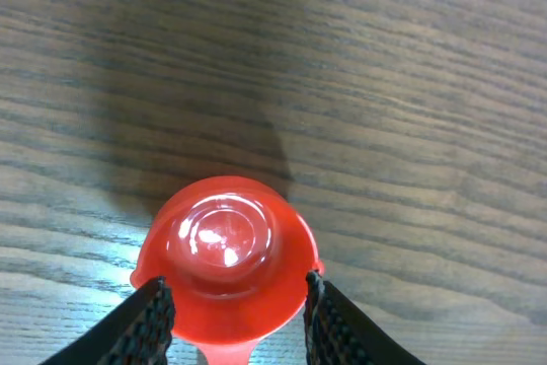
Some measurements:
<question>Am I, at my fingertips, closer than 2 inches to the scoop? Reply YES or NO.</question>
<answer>YES</answer>
